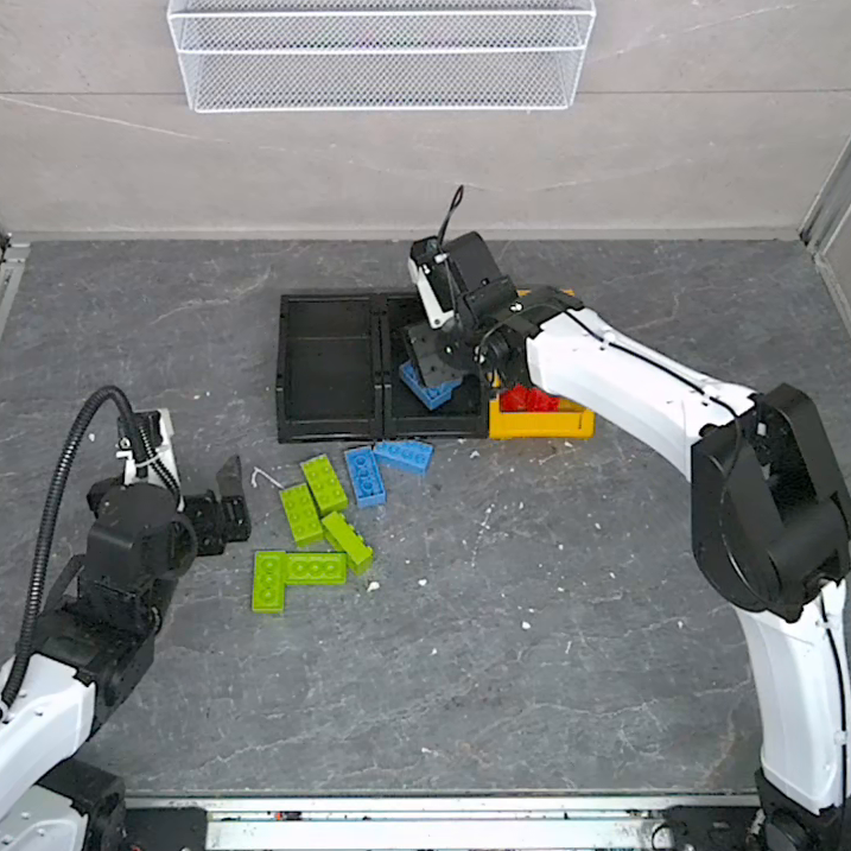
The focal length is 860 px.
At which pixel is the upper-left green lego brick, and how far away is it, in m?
(306, 526), 0.934 m
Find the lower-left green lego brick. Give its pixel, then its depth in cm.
(268, 569), 91.4 cm
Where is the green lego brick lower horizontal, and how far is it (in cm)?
(298, 569), 91.6 cm
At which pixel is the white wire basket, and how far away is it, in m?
(438, 44), 0.958 m
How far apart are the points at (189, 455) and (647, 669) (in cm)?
54.5
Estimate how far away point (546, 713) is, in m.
0.831
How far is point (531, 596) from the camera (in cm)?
90.3
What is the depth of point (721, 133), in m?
1.139
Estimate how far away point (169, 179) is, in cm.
119.7
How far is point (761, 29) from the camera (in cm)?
102.2
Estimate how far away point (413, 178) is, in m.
1.195
